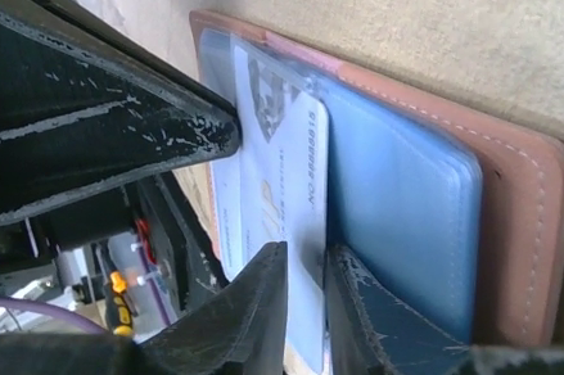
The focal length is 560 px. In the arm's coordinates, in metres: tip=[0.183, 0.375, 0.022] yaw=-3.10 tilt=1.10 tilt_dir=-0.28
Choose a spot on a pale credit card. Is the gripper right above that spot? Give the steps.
Pale credit card: at (276, 193)
Where the gripper would land: (308, 256)
Offset right in the picture ≈ -0.020 m
Offset up in the picture ≈ 0.009 m
Picture right, in the arm's axes = (cos(yaw), sin(yaw)) = (cos(-3.10), sin(-3.10)) = (-0.999, -0.042)
Picture up, in the arm's axes = (-sin(yaw), cos(yaw)) = (0.042, -0.999)
Move = offset right × picture right + offset up × picture up = -0.020 × (-0.999, -0.042) + 0.009 × (0.042, -0.999) = (0.020, -0.008) m
Target = tip + move = (0.183, 0.375) + (0.020, -0.008) = (0.203, 0.367) m
Distance to move = √(0.020² + (-0.008)²) = 0.022 m
Lined up (within 0.02 m)? 0.022 ≥ 0.02, so no
